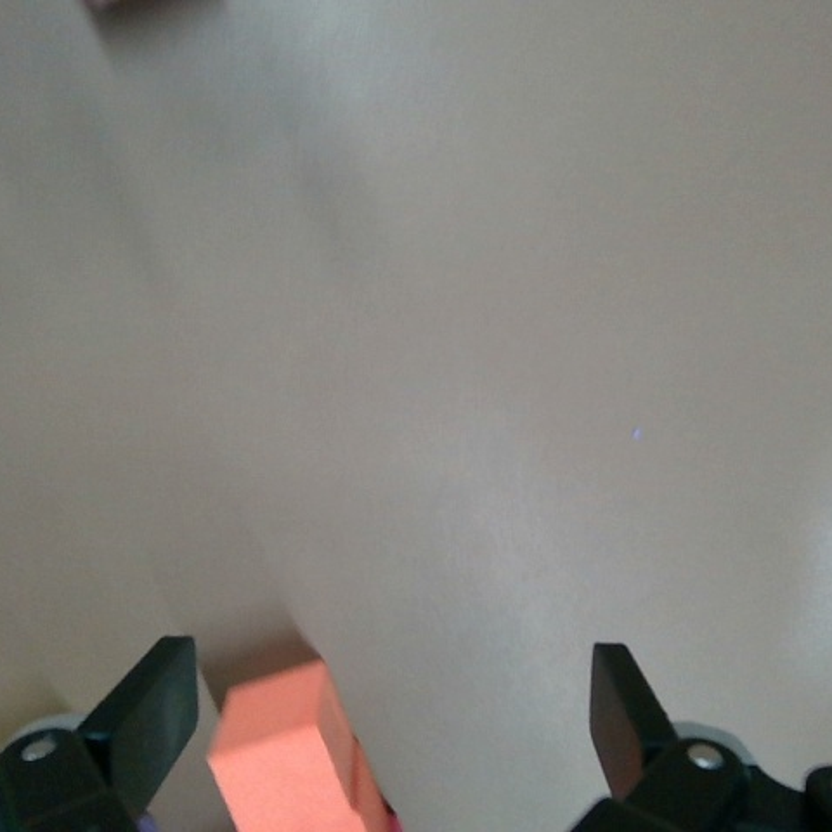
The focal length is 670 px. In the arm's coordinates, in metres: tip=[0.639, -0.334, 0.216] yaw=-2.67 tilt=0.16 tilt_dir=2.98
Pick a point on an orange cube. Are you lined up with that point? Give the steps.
Orange cube: pixel (281, 756)
Spot straight below the gripper: (368, 464)
Error right in the image ≈ -0.050 m
Error up in the image ≈ -0.136 m
Image right, in the arm's axes = (cos(yaw), sin(yaw)) = (cos(-2.67), sin(-2.67)) = (-0.891, -0.454)
Image up, in the arm's axes = (-sin(yaw), cos(yaw)) = (0.454, -0.891)
Move = error right · image right + error up · image up = -0.050 · (-0.891, -0.454) + (-0.136) · (0.454, -0.891) = (-0.017, 0.144) m
Target = tip + move = (0.639, -0.334) + (-0.017, 0.144) = (0.622, -0.190) m
Length of the move = √((-0.017)² + 0.144²) = 0.145 m
Lined up (within 0.02 m)? 0.145 ≥ 0.02, so no
